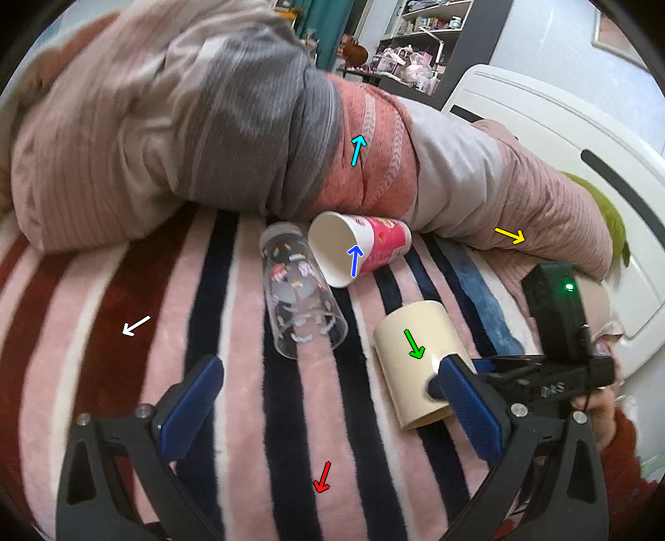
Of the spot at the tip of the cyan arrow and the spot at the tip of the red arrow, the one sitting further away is the spot at the tip of the cyan arrow.
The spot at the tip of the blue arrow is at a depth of 24.9 cm.
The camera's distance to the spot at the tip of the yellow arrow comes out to 35.1 cm.
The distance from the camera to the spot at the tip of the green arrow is 19.0 cm.
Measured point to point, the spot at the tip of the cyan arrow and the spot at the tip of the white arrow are 32.1 cm apart.
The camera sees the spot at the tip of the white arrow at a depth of 17.2 cm.
